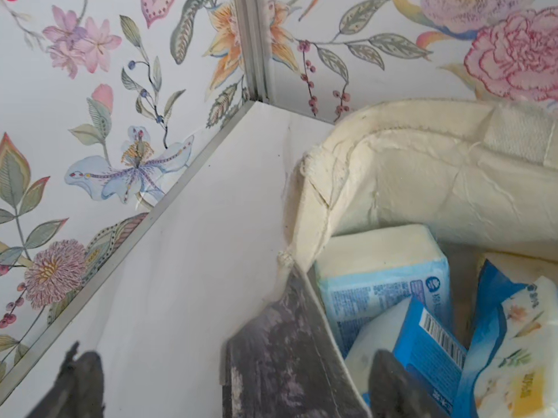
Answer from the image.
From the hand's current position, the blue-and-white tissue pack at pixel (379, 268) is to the right.
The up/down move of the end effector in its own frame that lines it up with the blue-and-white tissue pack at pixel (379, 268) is 5 in down.
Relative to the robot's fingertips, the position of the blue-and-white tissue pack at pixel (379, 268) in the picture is higher.
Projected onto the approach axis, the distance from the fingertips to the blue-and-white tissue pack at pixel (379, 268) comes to 7 in.
